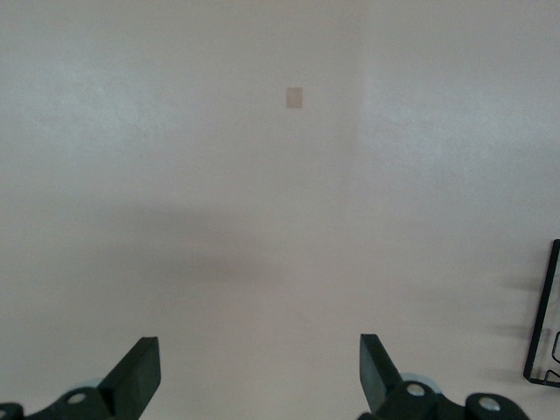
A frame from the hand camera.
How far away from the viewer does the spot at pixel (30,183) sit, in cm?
54 cm
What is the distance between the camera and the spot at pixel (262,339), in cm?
55 cm
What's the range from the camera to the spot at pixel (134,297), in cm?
56 cm
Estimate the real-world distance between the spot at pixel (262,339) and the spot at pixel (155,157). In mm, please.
335 mm
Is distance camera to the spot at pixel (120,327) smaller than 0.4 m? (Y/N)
N
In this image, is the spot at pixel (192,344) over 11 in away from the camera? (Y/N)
Y
